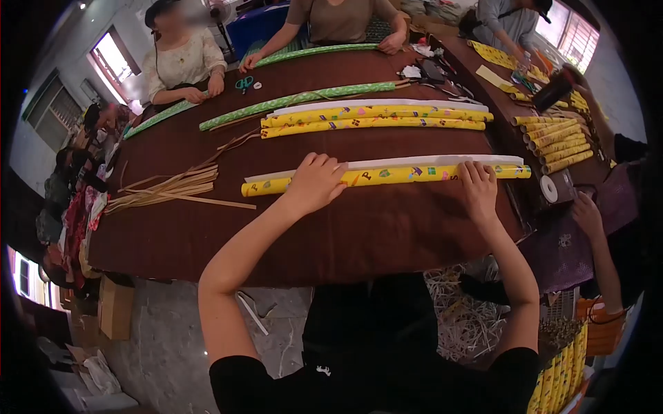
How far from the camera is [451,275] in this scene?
103.1cm

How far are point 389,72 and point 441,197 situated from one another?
540mm

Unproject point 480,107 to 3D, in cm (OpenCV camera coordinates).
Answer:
(48.4, -32.4, 50.2)

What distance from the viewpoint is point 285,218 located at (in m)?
0.356

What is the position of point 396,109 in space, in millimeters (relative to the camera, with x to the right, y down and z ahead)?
(182, -274, 525)

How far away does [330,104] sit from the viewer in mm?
539

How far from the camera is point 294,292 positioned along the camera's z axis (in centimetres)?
111.8

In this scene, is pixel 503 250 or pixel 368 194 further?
pixel 368 194

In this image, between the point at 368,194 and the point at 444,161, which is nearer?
the point at 444,161

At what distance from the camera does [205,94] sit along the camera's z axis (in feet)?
2.283

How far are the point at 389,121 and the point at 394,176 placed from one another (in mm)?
227

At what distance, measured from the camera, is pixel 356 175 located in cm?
43.1

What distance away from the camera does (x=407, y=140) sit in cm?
52.8

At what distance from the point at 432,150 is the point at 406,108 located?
0.144 metres

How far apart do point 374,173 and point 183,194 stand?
1.831ft

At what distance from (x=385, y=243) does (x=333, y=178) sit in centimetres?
18.5

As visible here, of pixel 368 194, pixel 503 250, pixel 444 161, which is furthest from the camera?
pixel 368 194

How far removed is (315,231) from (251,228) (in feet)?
0.555

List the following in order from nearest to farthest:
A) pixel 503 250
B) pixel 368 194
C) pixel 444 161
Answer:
pixel 503 250, pixel 444 161, pixel 368 194

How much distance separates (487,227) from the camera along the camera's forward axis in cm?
32.2

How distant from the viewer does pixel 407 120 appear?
1.745ft

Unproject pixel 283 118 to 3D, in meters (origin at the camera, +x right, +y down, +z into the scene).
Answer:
(-0.133, -0.247, 0.539)
